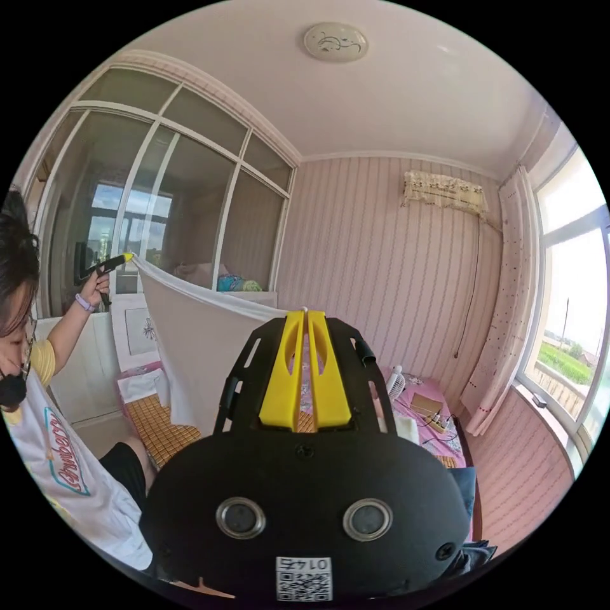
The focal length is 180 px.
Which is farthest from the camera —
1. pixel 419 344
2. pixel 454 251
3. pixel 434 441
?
pixel 419 344

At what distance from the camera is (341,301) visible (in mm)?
2239

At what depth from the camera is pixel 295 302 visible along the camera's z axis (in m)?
2.492

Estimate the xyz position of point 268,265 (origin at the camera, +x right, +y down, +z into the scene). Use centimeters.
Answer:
(-54.5, -63.2, 249.7)

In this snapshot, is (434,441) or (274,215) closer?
(434,441)

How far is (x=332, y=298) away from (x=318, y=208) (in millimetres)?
1232

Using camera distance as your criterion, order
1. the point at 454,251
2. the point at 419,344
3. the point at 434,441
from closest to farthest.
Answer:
the point at 434,441
the point at 454,251
the point at 419,344

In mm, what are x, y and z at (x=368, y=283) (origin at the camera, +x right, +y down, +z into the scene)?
(756, -314, 2070)

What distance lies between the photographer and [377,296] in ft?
6.698

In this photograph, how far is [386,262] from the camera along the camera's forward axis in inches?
75.61

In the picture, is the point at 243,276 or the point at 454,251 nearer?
the point at 454,251

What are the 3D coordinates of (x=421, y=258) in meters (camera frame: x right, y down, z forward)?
(1.306, -0.578, 1.712)

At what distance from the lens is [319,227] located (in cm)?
220.1

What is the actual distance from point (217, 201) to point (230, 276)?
34.62 inches

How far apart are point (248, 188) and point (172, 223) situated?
95.1 cm

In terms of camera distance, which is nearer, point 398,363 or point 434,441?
point 434,441

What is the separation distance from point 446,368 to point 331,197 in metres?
2.622

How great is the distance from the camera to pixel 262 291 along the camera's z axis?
2265 millimetres

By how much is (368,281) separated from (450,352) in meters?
1.359

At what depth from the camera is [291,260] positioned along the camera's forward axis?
2.430m

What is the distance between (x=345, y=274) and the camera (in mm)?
2167

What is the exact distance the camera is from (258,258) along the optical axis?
2.297 m

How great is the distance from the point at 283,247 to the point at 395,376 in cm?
213.5
